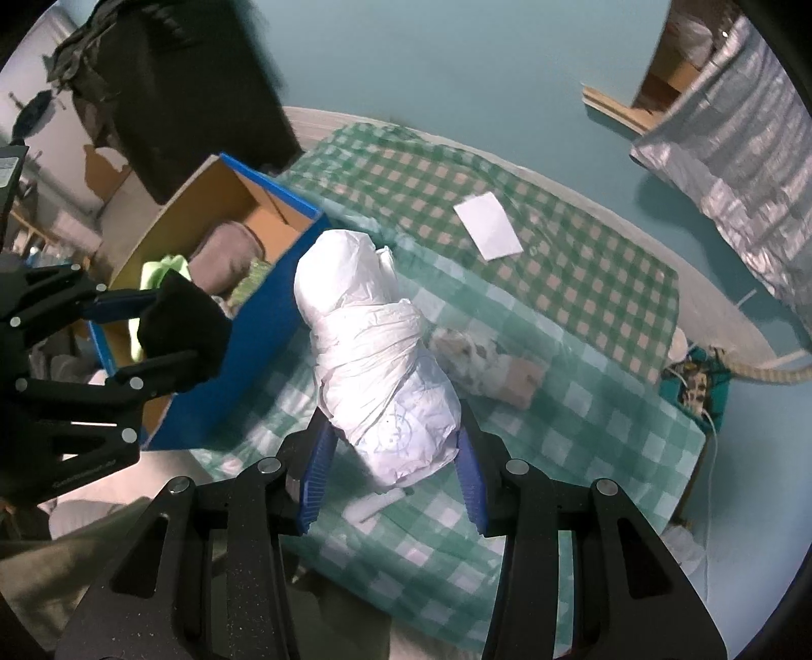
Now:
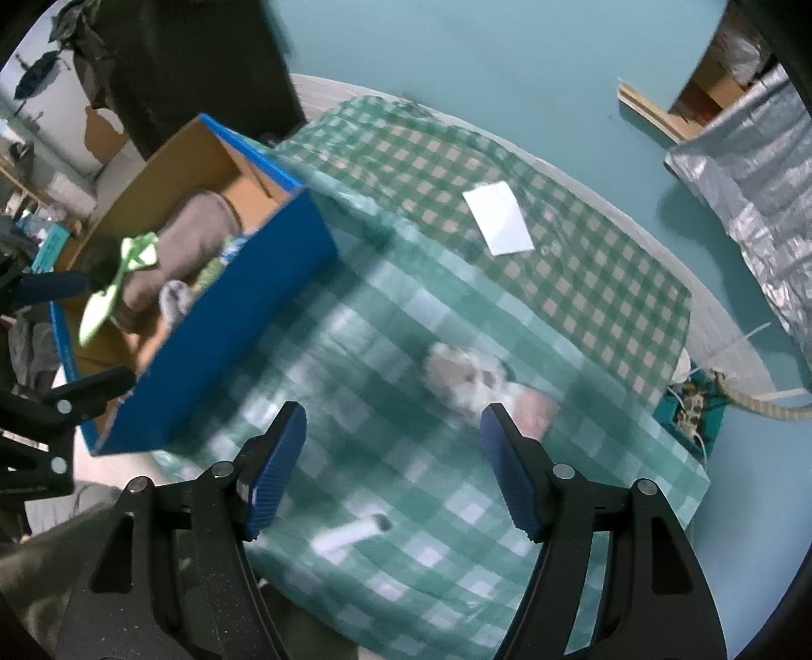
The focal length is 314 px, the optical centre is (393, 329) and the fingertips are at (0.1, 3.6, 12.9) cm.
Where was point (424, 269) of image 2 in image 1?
[422, 273]
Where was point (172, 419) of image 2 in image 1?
[211, 418]
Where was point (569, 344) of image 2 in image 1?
[562, 331]
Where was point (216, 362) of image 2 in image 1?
[254, 362]
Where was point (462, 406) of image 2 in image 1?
[462, 375]
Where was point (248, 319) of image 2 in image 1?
[281, 323]
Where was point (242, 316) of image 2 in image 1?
[276, 320]
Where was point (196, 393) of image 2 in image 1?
[234, 393]
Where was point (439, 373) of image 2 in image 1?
[441, 351]
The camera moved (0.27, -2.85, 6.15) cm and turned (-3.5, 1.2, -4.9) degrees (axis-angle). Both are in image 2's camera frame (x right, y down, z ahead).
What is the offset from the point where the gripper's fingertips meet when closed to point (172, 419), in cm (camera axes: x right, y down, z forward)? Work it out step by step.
Same point in image 1: (211, 418)
Lens distortion: too large to triangulate
Depth ≈ 25.2 cm
Right of the camera ≈ -22.6 cm
Down from the camera ≈ 9.2 cm
Offset = (right, down, depth) − fingertips = (-22.6, 9.2, 25.2) − (0.1, 3.6, 12.9) = (-22.7, 5.6, 12.3) cm
Would the fingertips close on that exact spot? no
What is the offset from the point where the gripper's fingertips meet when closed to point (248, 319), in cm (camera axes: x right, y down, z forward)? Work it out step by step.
Same point in image 1: (281, 323)
Lens distortion: too large to triangulate
Depth ≈ 26.0 cm
Right of the camera ≈ -13.0 cm
Down from the camera ≈ -0.9 cm
Offset = (right, down, depth) − fingertips = (-13.0, -0.9, 26.0) − (0.1, 3.6, 12.9) = (-13.1, -4.5, 13.1) cm
Would the fingertips close on that exact spot? no
